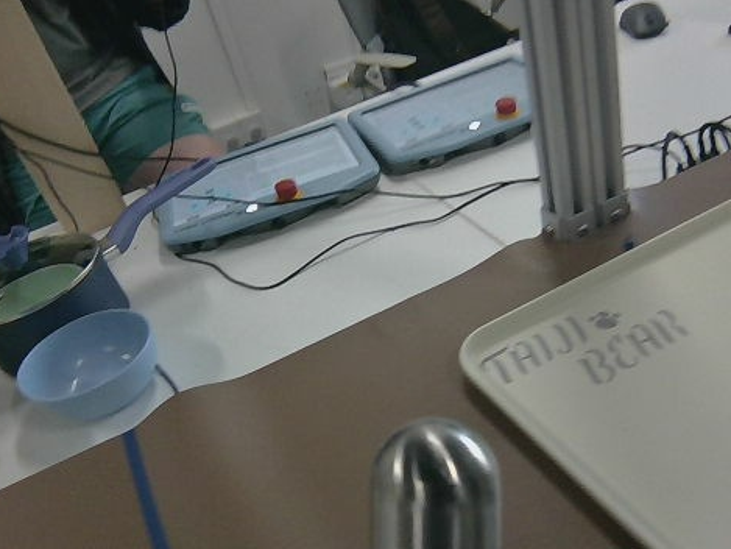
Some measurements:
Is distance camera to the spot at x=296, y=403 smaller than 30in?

yep

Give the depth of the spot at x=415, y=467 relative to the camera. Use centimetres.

It's about 10.8cm away.

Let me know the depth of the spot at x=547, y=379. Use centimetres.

Close to 46.1cm.

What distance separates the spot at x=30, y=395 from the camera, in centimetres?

Roughly 63.9cm.

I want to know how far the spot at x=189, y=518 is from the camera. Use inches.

It's 17.1in away.

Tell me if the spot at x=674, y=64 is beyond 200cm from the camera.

nope

